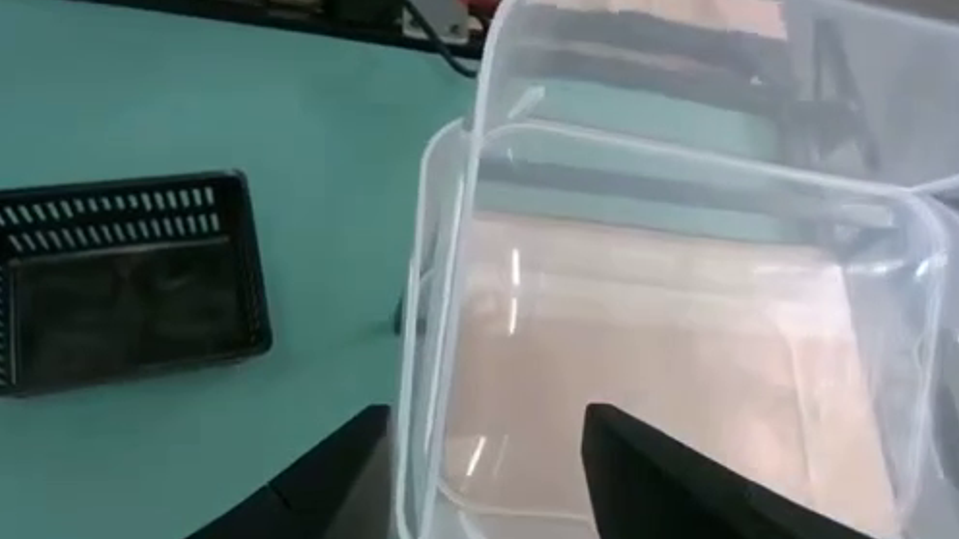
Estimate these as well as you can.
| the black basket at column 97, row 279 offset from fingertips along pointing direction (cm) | 27 |
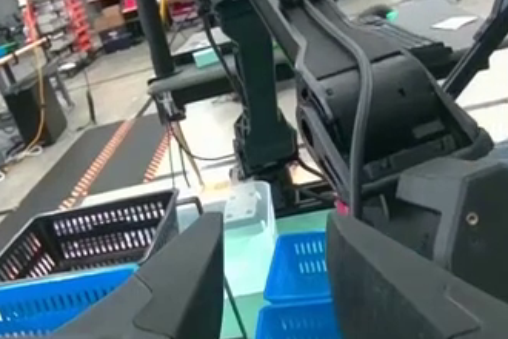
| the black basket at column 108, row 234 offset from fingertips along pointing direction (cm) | 32 |
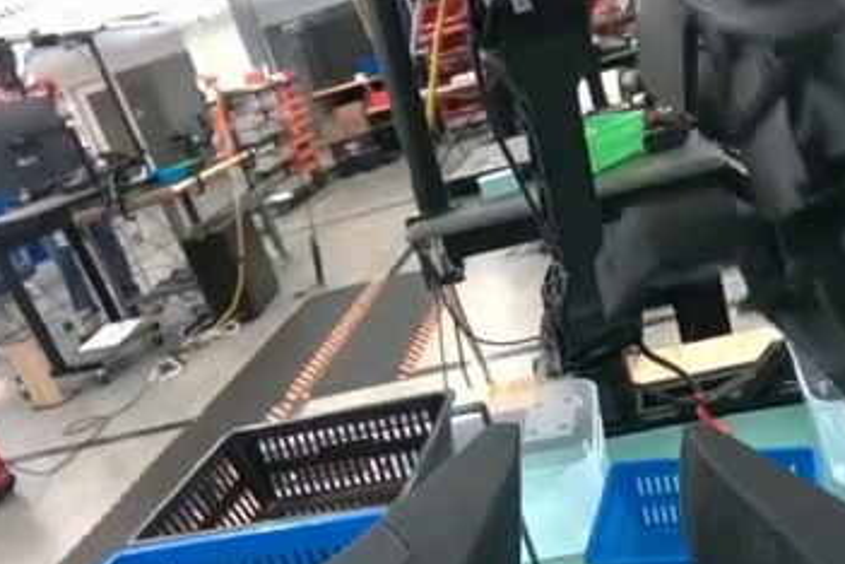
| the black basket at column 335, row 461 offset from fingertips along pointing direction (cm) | 32 |
